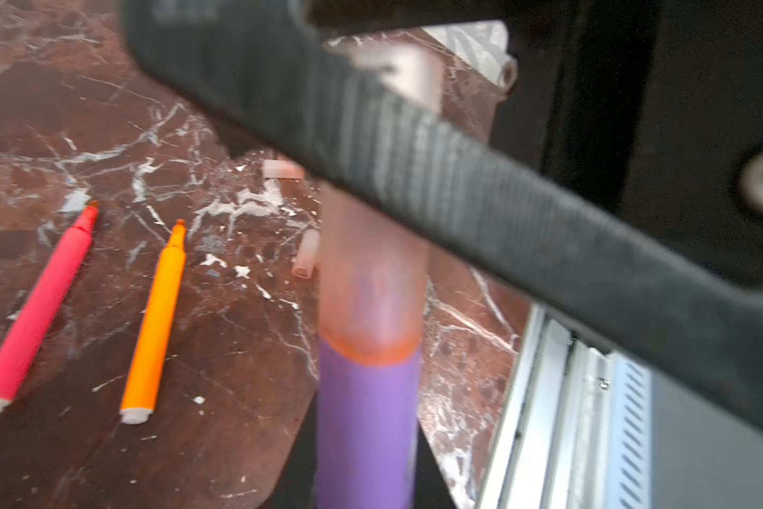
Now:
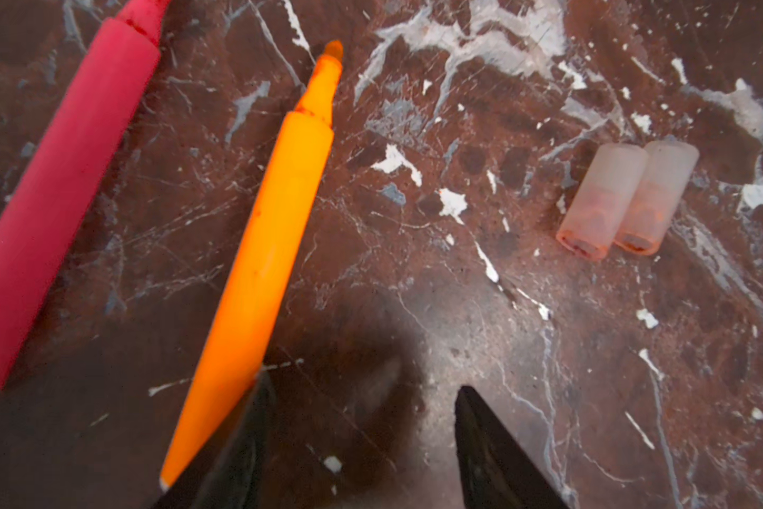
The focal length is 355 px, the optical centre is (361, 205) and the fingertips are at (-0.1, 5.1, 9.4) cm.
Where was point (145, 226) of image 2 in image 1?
[86, 313]
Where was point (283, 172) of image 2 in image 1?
[164, 272]
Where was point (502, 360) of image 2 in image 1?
[278, 331]
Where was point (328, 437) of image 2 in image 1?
[194, 387]
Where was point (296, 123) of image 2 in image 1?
[168, 251]
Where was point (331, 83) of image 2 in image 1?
[182, 234]
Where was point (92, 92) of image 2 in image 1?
[62, 258]
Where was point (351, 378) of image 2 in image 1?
[203, 357]
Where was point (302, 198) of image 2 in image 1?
[174, 282]
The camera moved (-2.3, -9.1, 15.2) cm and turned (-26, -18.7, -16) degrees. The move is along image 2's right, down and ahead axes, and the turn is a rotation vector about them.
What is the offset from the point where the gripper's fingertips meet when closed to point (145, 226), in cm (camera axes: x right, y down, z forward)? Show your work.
Same point in image 1: (86, 313)
Lens distortion: small, but non-square pixels can throw off triangulation
Estimated depth ≈ 10.3 cm
Right of the camera = (x - centre x) * depth / focal length = (145 - 361) * 10.3 / 355 = -6.3 cm
Down from the camera = (y - centre y) * depth / focal length = (226 - 205) * 10.3 / 355 = 0.6 cm
Offset = (right, down, depth) - fingertips = (-6.3, 0.6, 10.3) - (-0.1, 5.1, 9.4) = (-6.2, -4.5, 0.9) cm
If I closed now, would that point be between the fingertips? no
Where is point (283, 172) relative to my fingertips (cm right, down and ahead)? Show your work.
Same point in image 1: (164, 272)
Lens distortion: small, but non-square pixels can throw off triangulation
Estimated depth ≈ 9.7 cm
Right of the camera = (x - centre x) * depth / focal length = (283 - 361) * 9.7 / 355 = -2.1 cm
Down from the camera = (y - centre y) * depth / focal length = (172 - 205) * 9.7 / 355 = -0.9 cm
Offset = (right, down, depth) - fingertips = (-2.1, -0.9, 9.7) - (-0.1, 5.1, 9.4) = (-2.0, -6.0, 0.3) cm
If I closed now, would that point be between the fingertips? no
